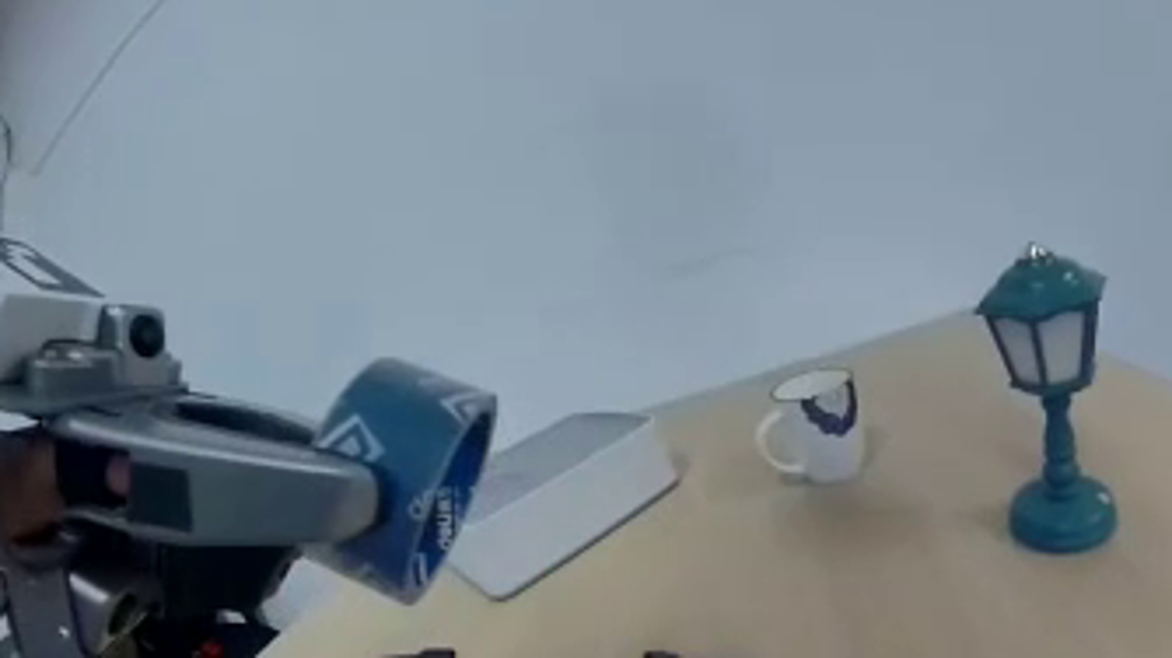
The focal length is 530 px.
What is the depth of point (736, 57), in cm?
74.0
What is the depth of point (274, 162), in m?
1.040
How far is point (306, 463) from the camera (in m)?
0.147
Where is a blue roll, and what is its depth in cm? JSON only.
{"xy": [404, 474], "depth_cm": 16.5}
